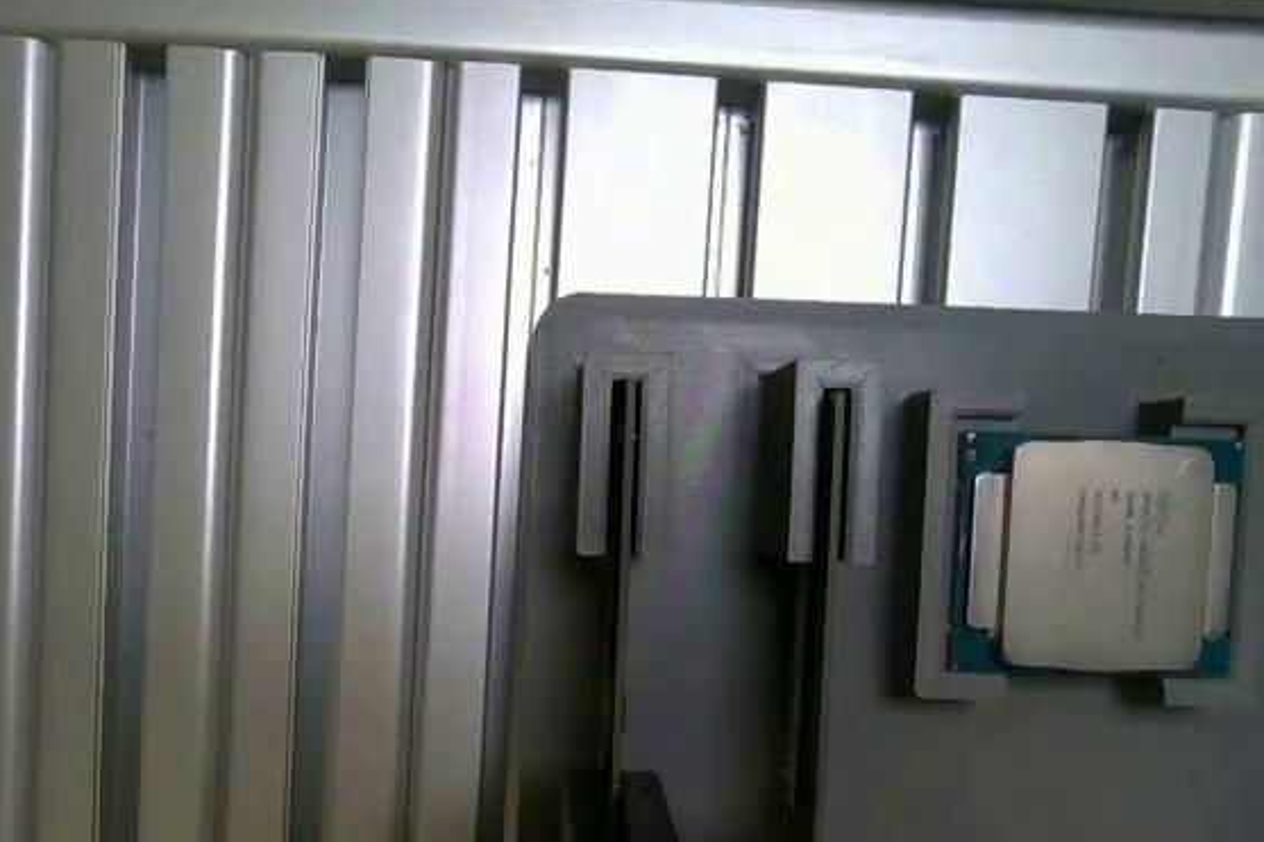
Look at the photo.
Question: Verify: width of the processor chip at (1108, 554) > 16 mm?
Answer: yes

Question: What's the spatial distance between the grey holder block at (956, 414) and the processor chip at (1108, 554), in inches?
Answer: 1.5 in

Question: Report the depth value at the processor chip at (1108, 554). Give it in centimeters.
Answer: 16.1 cm

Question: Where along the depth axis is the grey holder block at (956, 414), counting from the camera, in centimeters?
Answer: 16.3 cm

